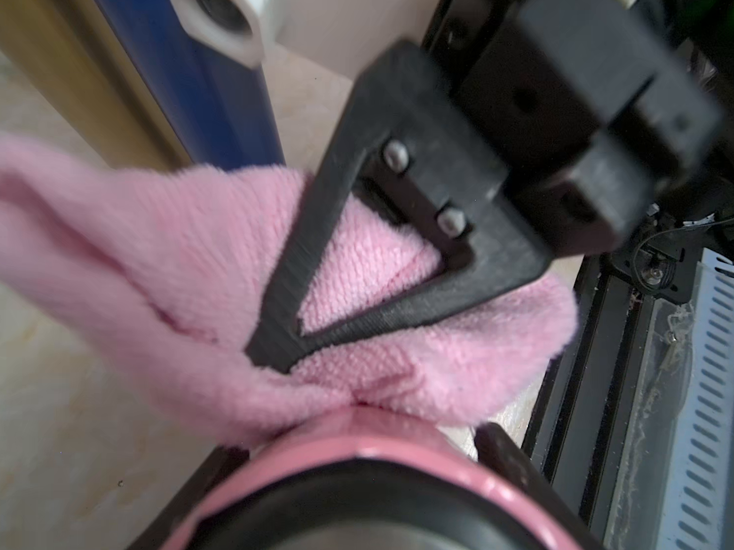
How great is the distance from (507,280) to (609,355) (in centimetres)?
27.6

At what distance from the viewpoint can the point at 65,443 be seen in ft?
0.750

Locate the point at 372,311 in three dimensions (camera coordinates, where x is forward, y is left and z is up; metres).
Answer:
(0.075, -0.001, -0.008)

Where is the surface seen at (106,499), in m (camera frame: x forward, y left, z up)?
(0.220, 0.173, -0.140)

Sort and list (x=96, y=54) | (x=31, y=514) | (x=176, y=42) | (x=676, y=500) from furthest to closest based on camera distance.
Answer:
(x=676, y=500), (x=31, y=514), (x=96, y=54), (x=176, y=42)

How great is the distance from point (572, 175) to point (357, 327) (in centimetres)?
5.2

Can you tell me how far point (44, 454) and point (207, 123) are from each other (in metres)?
0.241

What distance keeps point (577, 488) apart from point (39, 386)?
0.399 meters

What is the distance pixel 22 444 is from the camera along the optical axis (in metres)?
0.227

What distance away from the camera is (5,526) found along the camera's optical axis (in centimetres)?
21.1

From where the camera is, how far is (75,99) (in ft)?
0.655

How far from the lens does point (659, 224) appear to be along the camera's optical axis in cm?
31.8

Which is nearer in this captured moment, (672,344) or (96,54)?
(96,54)

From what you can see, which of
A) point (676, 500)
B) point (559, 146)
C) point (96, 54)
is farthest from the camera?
point (676, 500)

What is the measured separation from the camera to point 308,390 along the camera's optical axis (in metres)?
0.071

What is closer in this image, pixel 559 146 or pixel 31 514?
pixel 559 146

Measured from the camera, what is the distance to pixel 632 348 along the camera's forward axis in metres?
0.287

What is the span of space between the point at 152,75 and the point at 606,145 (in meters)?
0.190

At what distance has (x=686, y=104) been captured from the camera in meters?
0.061

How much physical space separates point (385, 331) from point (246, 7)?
3.55 inches

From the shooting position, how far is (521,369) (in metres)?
0.079

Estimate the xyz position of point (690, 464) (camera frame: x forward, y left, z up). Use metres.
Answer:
(0.257, -0.239, -0.131)

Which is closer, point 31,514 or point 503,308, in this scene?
point 503,308
